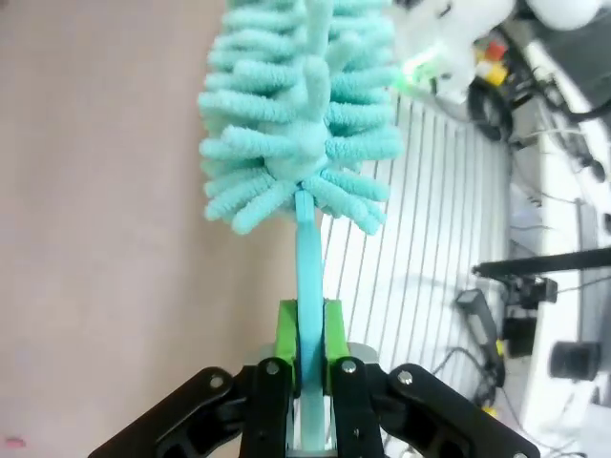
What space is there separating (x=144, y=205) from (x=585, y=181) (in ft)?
3.20

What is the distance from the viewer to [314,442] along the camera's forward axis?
123mm

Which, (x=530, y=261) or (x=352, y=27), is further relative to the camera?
(x=530, y=261)

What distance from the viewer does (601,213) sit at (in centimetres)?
73.4

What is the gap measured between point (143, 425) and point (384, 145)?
123 millimetres

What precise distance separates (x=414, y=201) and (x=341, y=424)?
52.3 centimetres

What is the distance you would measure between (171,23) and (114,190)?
18.2 centimetres

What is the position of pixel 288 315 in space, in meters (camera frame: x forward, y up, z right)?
(0.131, -0.031, -0.007)

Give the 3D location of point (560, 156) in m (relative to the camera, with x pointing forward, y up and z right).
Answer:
(0.644, 0.181, 0.598)

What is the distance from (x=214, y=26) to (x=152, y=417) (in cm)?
35.2

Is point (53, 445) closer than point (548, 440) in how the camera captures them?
Yes

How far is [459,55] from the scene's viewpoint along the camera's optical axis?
0.52m

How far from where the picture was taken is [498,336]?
59.8 centimetres

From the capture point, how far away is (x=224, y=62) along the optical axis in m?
0.12

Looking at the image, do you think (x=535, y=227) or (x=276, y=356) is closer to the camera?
(x=276, y=356)

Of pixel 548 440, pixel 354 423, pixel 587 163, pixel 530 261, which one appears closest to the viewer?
pixel 354 423

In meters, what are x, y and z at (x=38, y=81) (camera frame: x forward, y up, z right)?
(0.228, 0.141, -0.248)

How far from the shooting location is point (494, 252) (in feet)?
2.09

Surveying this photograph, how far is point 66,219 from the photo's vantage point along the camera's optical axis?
0.23 m

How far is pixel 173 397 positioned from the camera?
0.09 meters

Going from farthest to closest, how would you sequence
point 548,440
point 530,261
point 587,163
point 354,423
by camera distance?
1. point 587,163
2. point 548,440
3. point 530,261
4. point 354,423

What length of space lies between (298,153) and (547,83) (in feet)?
2.95

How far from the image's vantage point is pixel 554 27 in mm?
331
